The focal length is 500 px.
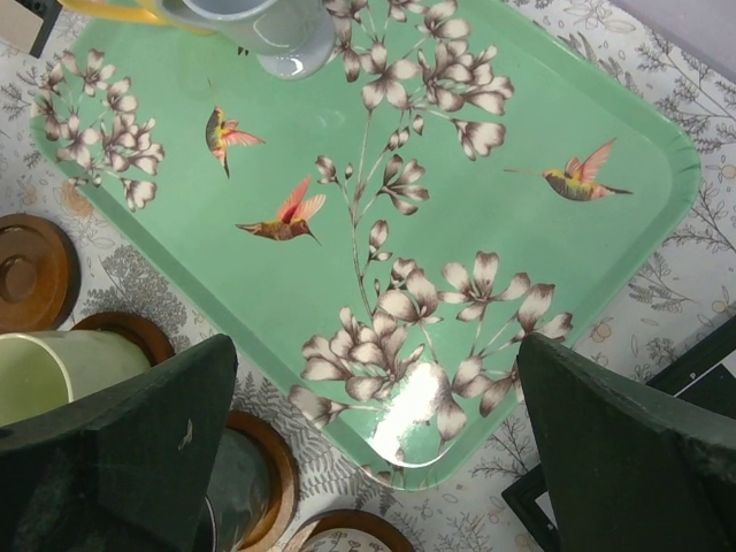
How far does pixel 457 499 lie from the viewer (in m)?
0.341

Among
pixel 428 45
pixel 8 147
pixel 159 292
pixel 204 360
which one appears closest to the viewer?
pixel 204 360

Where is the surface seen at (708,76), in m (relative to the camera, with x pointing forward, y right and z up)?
(0.328, 0.230, 0.135)

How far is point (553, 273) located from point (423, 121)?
14.3 centimetres

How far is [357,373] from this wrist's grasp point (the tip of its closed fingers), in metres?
0.216

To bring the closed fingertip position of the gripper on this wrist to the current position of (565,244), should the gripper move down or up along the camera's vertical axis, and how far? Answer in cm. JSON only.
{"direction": "up", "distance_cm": 4.2}

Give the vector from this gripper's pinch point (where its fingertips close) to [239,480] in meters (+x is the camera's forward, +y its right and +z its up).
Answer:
(0.165, -0.084, -0.109)

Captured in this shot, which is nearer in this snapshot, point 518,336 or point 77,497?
point 77,497

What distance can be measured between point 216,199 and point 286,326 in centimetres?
11.5

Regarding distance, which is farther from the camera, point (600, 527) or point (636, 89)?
point (636, 89)

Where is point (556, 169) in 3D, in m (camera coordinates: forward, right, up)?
(0.341, 0.130, 0.074)

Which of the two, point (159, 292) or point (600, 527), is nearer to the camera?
point (600, 527)

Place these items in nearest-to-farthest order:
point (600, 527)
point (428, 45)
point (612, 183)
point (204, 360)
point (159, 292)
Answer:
point (600, 527) → point (204, 360) → point (612, 183) → point (428, 45) → point (159, 292)

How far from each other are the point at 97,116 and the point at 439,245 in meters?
0.309

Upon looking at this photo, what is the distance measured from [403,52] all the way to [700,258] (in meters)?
0.252

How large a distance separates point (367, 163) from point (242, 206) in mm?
103

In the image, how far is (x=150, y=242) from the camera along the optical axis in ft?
1.306

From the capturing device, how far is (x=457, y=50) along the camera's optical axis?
14.25 inches

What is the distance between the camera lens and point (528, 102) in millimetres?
348

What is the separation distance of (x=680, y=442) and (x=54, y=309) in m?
0.450

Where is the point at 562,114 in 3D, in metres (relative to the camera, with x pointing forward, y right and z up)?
(0.343, 0.136, 0.112)

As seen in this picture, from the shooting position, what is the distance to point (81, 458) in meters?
0.074

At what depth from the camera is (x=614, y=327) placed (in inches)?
12.93

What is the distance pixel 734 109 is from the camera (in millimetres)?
323

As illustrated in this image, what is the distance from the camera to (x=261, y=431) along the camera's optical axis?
14.41 inches

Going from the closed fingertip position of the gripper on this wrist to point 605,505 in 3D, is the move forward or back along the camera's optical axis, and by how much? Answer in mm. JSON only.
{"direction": "back", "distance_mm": 58}

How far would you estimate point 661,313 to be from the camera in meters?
0.323
